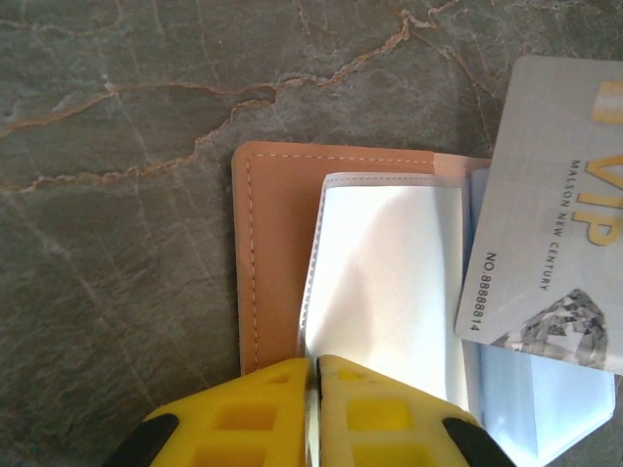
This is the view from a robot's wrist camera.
Input: Which has the larger depth value, the spot at pixel column 546, row 103 or the spot at pixel column 112, row 392?
Output: the spot at pixel column 546, row 103
Input: how far past the spot at pixel column 29, row 338 is the spot at pixel column 512, row 105, depth-wise
Output: 4.1 cm
Input: Estimate the distance between the camera and the spot at pixel column 114, row 132.
Output: 7.7 cm
Input: how far apart the spot at pixel column 177, row 270 and the spot at pixel column 294, row 280
Output: 2.8 cm
